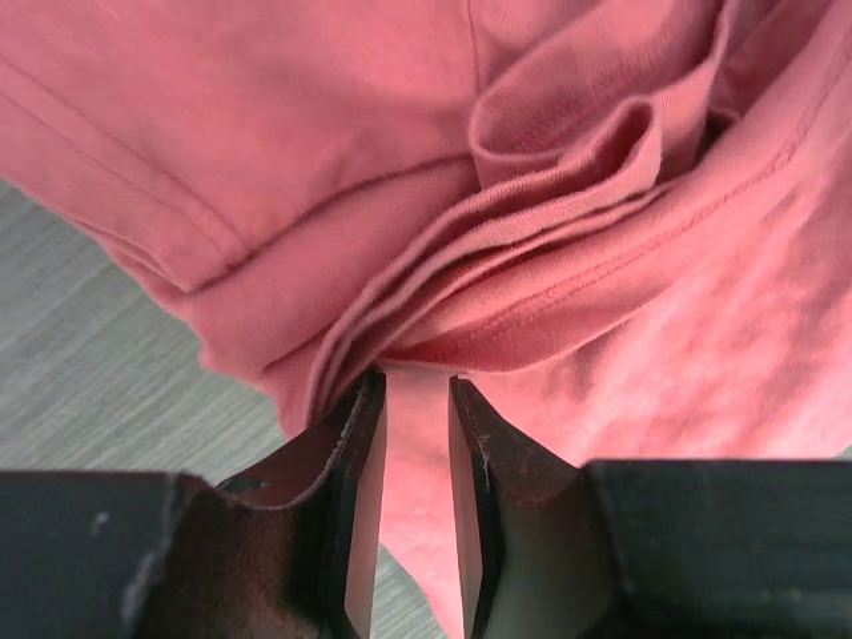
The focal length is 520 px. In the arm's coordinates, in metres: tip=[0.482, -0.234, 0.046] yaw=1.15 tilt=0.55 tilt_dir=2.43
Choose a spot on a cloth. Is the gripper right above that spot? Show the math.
Cloth: pixel (578, 205)
Spot straight below the gripper: (413, 381)
Error right in the picture ≈ 0.037 m
Error up in the picture ≈ 0.052 m
Picture right, in the arm's axes = (cos(yaw), sin(yaw)) = (cos(1.15), sin(1.15)) = (0.408, 0.913)
Picture up, in the arm's axes = (-sin(yaw), cos(yaw)) = (-0.913, 0.408)
Move = error right · picture right + error up · picture up = 0.037 · (0.408, 0.913) + 0.052 · (-0.913, 0.408) = (-0.032, 0.055) m
Target = tip + move = (0.482, -0.234) + (-0.032, 0.055) = (0.450, -0.179) m
Length of the move = √((-0.032)² + 0.055²) = 0.064 m
Lined up (within 0.02 m)? 0.064 ≥ 0.02, so no
